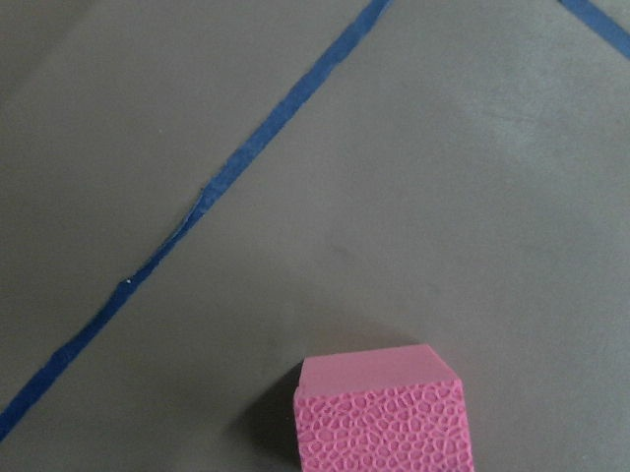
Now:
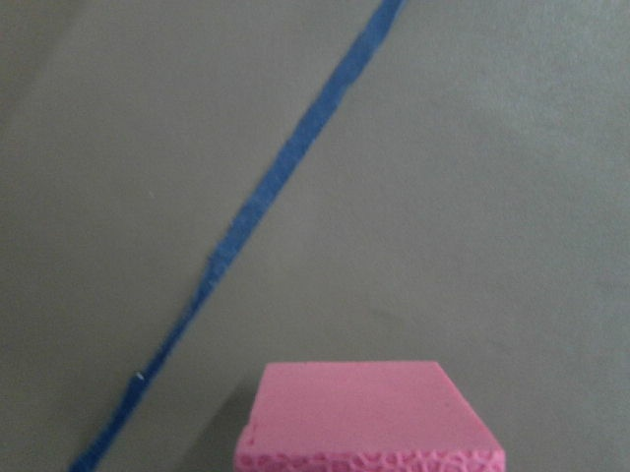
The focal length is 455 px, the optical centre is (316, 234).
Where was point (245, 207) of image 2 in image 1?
[239, 150]
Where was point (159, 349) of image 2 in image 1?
[149, 261]
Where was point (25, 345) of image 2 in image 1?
[32, 245]
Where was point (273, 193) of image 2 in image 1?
[264, 141]
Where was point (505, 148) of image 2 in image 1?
[457, 128]
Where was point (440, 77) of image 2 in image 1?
[411, 65]
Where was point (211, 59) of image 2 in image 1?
[227, 27]
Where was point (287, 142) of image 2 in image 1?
[281, 101]
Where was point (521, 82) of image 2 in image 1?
[475, 77]
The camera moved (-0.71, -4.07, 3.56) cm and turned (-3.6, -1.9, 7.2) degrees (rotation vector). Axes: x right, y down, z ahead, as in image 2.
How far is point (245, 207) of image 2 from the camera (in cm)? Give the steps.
Same point in image 1: (239, 150)
Lens distortion: small
With the camera's turn undone = (239, 150) rotated by (3.6, 1.9, -7.2) degrees = (242, 130)
Shift in y = 130 − 207 = -77 px
Pixels from centre = 130 − 234 = -104 px
Depth = (focal length × move down − pixels from centre × move ahead) / shift = (455 × (-4.07) − (-104) × 3.56) / (-77) = (-1851.85 − (-370.24)) / (-77) = -1481.61 / (-77) = 19.2 cm
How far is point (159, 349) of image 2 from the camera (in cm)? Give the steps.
Same point in image 1: (149, 261)
Lens distortion: small
With the camera's turn undone = (149, 261) rotated by (3.6, 1.9, -7.2) degrees = (169, 252)
Shift in y = 252 − 349 = -97 px
Pixels from centre = 252 − 234 = 18 px
Depth = (focal length × move down − pixels from centre × move ahead) / shift = (455 × (-4.07) − 18 × 3.56) / (-97) = (-1851.85 − 64.08) / (-97) = -1915.93 / (-97) = 19.8 cm
